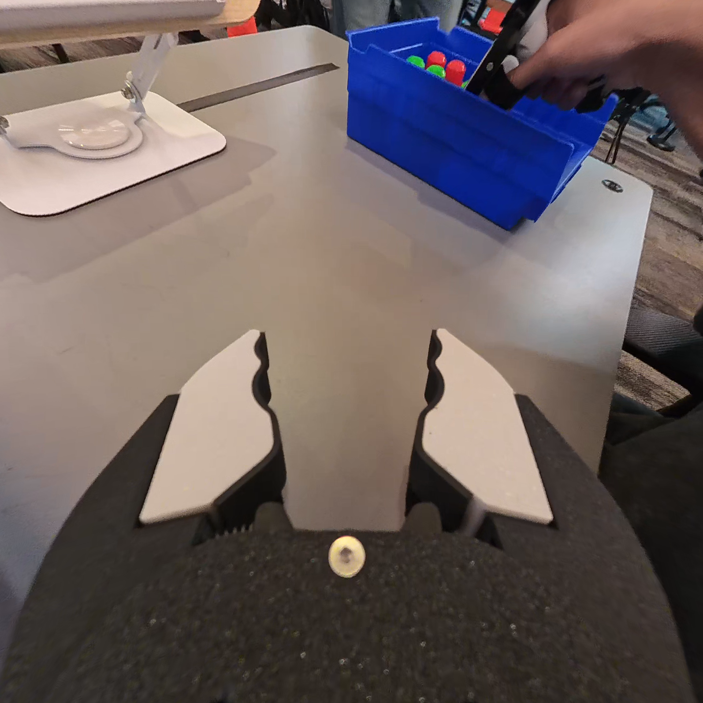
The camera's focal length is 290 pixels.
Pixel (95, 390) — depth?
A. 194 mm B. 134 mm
A. 194 mm
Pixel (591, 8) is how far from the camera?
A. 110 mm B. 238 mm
B. 238 mm
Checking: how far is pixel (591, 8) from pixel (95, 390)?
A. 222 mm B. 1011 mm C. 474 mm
C. 474 mm
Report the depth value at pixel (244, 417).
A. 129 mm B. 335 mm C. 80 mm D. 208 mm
C. 80 mm
